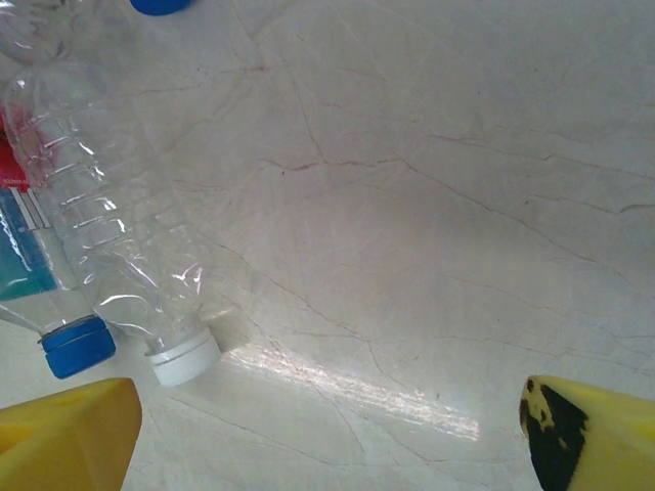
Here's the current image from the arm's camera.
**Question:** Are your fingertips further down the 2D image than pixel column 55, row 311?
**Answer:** yes

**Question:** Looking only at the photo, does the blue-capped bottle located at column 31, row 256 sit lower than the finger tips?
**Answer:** no

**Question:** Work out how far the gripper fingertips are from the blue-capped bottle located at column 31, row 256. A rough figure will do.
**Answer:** 0.18m

